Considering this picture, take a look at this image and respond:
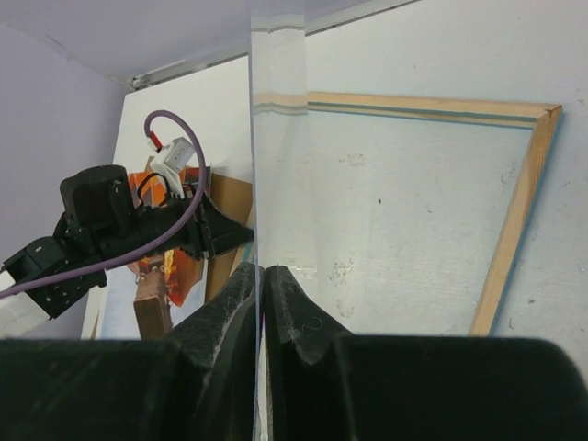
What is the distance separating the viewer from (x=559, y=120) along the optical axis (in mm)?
403

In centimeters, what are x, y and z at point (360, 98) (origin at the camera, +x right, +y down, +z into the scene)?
(8.7, -16.0, 53.1)

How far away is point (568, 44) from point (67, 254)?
562 millimetres

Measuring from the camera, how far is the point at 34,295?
39.6 cm

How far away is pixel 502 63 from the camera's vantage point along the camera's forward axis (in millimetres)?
445

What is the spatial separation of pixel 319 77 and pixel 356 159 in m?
0.15

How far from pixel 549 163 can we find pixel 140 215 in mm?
436

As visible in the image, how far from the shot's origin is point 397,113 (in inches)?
19.76

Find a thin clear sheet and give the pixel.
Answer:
(278,185)

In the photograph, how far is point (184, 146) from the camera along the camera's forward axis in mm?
487

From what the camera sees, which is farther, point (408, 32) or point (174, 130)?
point (174, 130)

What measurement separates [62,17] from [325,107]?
0.52 m

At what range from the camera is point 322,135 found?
1.835 feet

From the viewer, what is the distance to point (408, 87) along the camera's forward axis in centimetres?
50.1

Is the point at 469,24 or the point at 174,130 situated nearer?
the point at 469,24

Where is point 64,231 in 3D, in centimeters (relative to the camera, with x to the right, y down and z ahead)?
(-25.8, 1.2, 43.2)

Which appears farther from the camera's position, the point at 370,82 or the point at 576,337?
the point at 370,82

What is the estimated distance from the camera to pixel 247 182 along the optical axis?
2.030ft
